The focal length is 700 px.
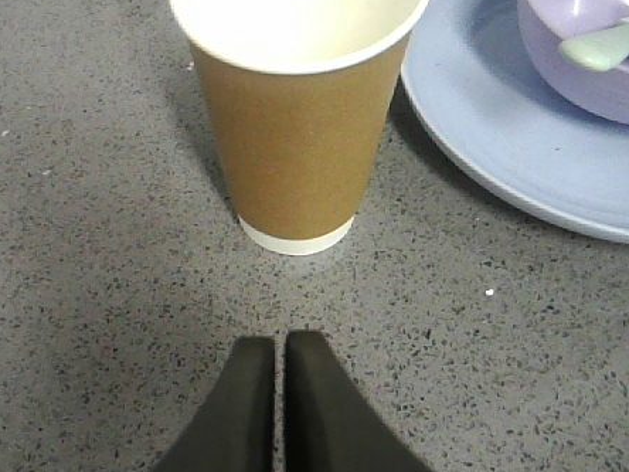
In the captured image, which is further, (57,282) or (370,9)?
(57,282)

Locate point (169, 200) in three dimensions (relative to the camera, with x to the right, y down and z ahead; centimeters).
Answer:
(-7.1, -1.7, 33.5)

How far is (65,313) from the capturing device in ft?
0.982

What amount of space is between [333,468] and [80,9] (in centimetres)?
40.3

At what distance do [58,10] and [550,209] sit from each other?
12.03 inches

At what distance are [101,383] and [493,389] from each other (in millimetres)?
157

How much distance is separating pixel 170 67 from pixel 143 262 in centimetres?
13.1

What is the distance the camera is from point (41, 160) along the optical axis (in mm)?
348

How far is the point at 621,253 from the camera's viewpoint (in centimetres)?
32.5

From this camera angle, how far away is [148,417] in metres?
0.275

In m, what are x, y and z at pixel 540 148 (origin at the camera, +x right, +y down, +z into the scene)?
(0.109, -0.043, 0.348)

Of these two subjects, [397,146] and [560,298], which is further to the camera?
[397,146]

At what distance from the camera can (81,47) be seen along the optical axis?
39.7 centimetres

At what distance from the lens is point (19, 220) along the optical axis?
327 mm

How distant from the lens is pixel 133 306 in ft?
0.991

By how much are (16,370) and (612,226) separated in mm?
260

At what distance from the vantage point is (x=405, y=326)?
0.301 meters

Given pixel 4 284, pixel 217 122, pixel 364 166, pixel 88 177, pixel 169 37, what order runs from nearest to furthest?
pixel 217 122 → pixel 364 166 → pixel 4 284 → pixel 88 177 → pixel 169 37

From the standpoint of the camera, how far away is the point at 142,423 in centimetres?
27.4

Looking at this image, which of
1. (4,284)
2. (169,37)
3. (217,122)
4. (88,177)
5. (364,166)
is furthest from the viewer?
(169,37)

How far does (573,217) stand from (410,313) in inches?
3.12

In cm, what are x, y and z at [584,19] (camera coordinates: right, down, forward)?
(15.0, -12.1, 39.9)
